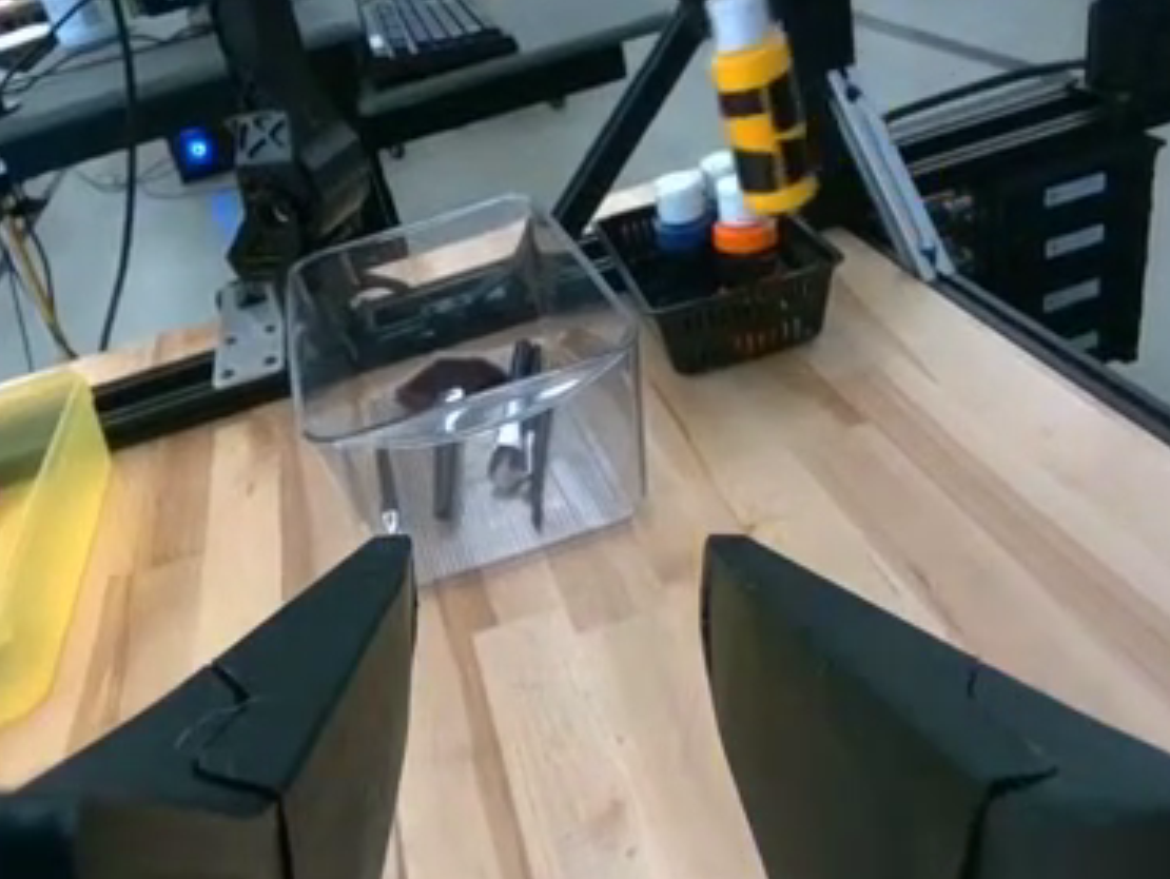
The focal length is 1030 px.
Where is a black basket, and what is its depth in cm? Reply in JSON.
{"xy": [728, 324], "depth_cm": 57.4}
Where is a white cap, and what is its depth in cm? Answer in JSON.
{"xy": [735, 7], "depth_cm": 44.4}
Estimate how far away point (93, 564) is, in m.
0.585
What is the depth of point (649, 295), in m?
0.611
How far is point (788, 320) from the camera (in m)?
0.580
